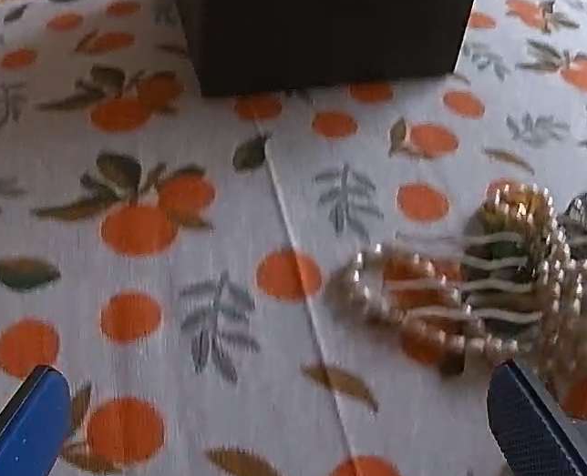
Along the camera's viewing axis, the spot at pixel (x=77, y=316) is 6.6 inches out.
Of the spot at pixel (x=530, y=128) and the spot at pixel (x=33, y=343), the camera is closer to the spot at pixel (x=33, y=343).
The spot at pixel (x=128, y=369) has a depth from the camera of 6.2 inches.
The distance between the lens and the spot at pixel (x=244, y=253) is 7.4 inches.
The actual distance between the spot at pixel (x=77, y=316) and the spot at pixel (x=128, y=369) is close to 1.0 inches.
